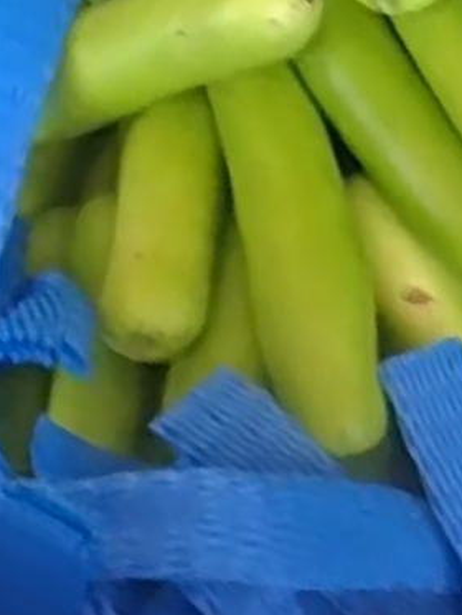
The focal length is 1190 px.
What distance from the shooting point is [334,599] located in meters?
0.56

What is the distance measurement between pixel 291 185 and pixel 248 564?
0.20 meters

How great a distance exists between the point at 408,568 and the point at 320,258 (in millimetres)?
156

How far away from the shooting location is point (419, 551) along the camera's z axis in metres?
0.56

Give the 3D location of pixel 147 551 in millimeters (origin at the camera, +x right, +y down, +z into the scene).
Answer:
(-33, 98, 489)

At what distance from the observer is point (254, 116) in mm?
623

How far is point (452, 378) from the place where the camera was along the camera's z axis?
58.5 centimetres

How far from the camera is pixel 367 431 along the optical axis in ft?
1.88

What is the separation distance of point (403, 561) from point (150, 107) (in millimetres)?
278

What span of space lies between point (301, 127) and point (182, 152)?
67 mm

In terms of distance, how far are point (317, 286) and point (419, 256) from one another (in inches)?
2.71

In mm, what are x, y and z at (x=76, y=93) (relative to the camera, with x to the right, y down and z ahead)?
(-81, -114, 640)

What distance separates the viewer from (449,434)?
0.58 m

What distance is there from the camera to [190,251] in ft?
2.02

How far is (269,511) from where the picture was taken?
1.694 feet

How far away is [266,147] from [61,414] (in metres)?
0.17

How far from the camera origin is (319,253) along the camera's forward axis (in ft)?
1.95

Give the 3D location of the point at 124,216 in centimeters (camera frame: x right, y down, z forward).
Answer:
(-5.5, -4.8, 63.3)
